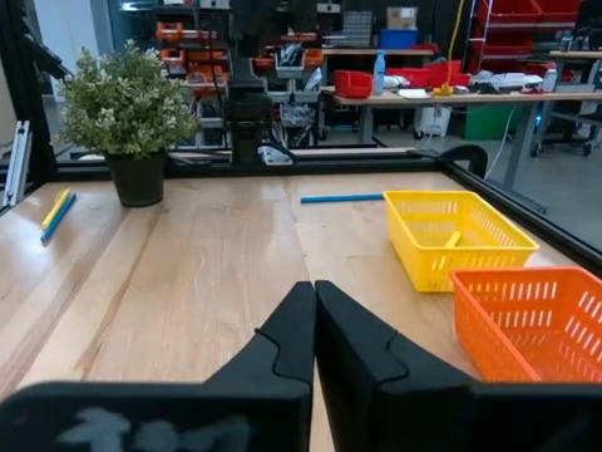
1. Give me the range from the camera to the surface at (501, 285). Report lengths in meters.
0.340 meters
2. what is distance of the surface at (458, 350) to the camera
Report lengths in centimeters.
33.5 centimeters
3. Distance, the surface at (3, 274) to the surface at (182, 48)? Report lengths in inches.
89.3 inches
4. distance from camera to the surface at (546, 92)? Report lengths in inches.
107.6 inches
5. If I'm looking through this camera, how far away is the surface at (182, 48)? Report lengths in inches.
92.6 inches
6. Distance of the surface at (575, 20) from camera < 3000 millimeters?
no
